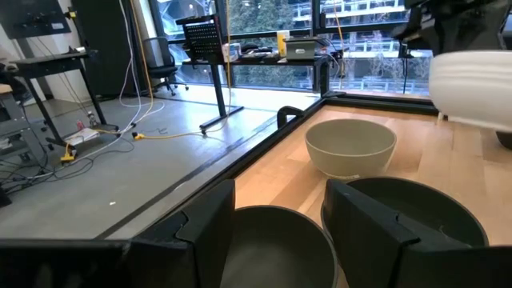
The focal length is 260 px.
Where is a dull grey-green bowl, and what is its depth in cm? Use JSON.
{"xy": [350, 144], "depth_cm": 50.7}
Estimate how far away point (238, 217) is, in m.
0.301
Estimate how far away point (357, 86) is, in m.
3.168
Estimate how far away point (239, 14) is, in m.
3.606
